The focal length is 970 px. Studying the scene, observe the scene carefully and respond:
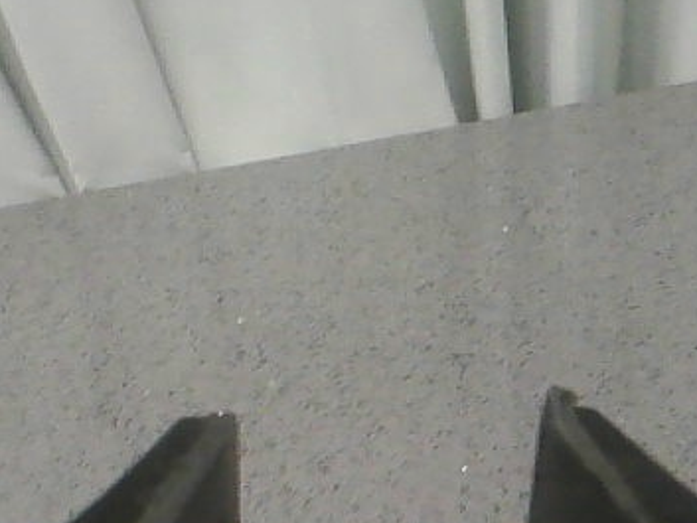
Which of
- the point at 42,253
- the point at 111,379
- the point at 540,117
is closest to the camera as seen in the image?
the point at 111,379

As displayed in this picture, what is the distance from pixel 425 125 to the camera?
2.361ft

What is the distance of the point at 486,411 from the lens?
486 millimetres

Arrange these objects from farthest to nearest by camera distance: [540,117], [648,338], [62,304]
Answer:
[540,117]
[62,304]
[648,338]

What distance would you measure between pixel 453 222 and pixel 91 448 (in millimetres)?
259

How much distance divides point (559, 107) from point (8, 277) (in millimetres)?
406

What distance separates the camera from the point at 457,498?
17.54 inches

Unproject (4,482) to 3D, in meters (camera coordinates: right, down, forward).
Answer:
(-0.173, 0.112, 0.500)

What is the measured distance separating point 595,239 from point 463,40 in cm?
19.8

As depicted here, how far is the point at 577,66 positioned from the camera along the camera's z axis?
2.348 ft

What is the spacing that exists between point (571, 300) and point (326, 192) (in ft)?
0.66

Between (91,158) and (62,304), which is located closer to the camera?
(62,304)

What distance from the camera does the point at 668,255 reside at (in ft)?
1.84

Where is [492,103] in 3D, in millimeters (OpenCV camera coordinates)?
(108, -119, 721)

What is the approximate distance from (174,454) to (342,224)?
0.53m

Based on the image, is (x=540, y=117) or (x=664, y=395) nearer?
(x=664, y=395)

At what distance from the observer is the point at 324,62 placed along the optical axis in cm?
67.9

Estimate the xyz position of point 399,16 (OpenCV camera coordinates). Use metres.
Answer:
(0.036, -0.169, 0.666)

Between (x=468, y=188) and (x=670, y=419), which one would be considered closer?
(x=670, y=419)

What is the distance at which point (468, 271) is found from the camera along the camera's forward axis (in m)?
0.58

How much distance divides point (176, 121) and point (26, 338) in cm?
19.5

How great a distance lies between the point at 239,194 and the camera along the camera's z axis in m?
0.69

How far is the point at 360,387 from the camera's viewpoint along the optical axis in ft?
1.68
